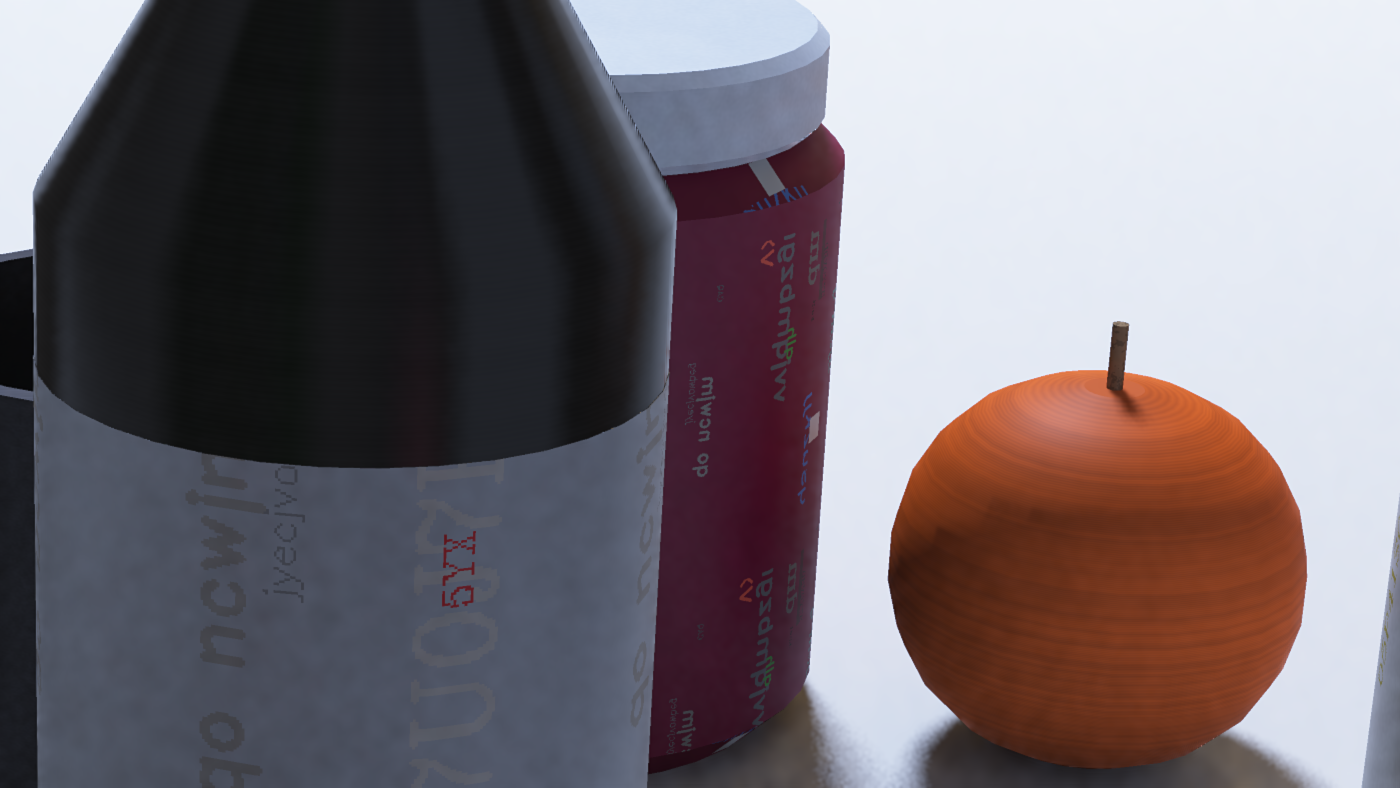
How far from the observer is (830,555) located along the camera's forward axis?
610 millimetres

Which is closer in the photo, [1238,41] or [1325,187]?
[1325,187]

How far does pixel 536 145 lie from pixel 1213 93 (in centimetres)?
61.6

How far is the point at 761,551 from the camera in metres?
0.516

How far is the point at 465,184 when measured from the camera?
337 millimetres

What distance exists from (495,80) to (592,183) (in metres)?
0.015

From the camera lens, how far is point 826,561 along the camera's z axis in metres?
0.607

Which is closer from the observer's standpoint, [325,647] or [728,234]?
[325,647]

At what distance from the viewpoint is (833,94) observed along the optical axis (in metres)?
0.913

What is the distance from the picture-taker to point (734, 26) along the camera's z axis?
1.683 feet

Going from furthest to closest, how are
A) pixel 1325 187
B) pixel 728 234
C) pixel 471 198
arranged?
pixel 1325 187
pixel 728 234
pixel 471 198

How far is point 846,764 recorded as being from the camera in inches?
20.87

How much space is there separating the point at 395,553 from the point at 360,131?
0.042 m

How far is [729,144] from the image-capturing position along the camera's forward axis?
0.492m

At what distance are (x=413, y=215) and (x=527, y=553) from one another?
0.037 metres

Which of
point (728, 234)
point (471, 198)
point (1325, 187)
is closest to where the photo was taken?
point (471, 198)

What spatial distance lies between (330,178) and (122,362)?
1.13 inches

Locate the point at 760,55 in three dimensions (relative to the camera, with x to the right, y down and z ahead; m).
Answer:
(0.009, -0.048, 0.497)

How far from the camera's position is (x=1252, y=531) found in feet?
1.670

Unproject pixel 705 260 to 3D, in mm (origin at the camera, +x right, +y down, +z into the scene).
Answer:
(1, -19, 491)

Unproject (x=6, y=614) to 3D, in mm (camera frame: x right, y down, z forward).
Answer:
(-89, 28, 446)

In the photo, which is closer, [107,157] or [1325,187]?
[107,157]

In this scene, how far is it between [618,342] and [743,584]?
16.9 cm
